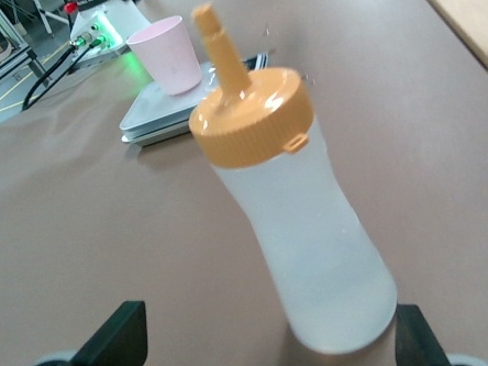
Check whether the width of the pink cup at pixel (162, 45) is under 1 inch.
no
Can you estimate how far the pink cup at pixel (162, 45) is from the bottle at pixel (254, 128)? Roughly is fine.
16 inches
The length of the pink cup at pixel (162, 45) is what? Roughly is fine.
4 inches
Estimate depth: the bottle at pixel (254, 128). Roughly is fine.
6 inches
